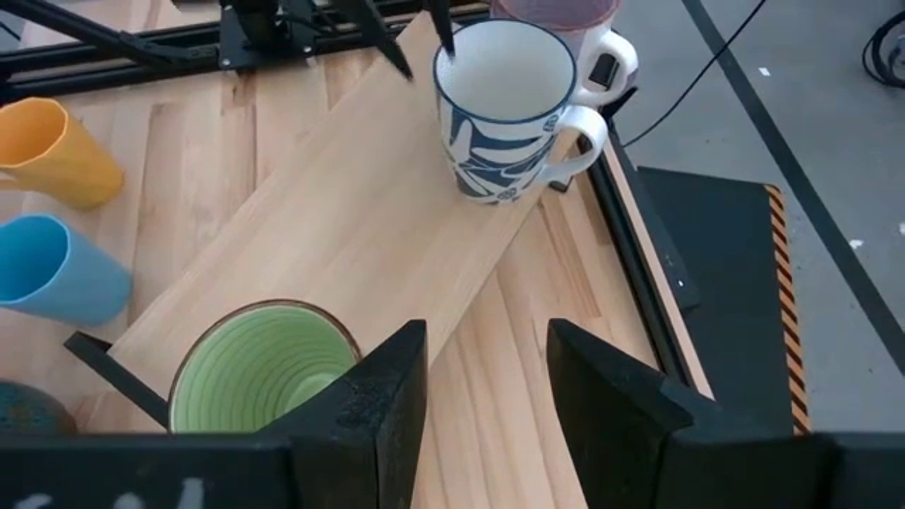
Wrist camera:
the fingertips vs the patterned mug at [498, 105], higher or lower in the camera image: lower
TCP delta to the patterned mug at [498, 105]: right by 1.9cm, up by 4.4cm, forward by 18.8cm
